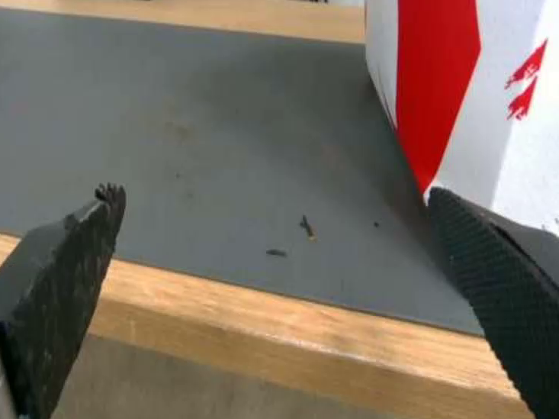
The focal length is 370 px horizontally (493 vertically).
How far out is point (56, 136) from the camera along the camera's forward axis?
283mm

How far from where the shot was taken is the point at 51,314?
8.0cm

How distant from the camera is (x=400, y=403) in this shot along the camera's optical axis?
174 mm

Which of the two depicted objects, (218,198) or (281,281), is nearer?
(281,281)

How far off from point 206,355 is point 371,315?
0.267 ft

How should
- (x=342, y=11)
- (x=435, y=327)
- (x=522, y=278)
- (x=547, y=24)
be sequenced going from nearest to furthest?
(x=522, y=278) → (x=547, y=24) → (x=435, y=327) → (x=342, y=11)

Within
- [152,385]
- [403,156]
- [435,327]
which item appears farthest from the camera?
[152,385]

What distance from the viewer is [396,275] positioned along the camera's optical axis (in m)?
0.201

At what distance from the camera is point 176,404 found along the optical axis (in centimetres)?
99.0

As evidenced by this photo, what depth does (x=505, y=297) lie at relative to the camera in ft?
0.316

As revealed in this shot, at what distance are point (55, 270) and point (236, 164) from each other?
19.4 cm

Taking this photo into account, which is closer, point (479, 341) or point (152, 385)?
point (479, 341)

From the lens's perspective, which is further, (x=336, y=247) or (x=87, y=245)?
(x=336, y=247)

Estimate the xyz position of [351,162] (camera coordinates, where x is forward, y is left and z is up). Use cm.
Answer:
(28.3, -5.3, 2.6)

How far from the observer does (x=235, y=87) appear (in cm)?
37.5

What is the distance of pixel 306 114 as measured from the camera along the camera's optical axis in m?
0.339

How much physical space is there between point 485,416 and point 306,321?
82 millimetres

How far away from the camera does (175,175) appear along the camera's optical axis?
0.257 meters

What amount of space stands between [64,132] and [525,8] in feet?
1.000

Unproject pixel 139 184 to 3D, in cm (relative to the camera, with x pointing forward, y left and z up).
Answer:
(24.7, 9.6, 1.3)

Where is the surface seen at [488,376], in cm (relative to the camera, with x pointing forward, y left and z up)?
(16.9, -9.0, -5.4)

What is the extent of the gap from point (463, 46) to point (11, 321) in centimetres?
18.8

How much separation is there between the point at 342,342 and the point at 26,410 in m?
0.130
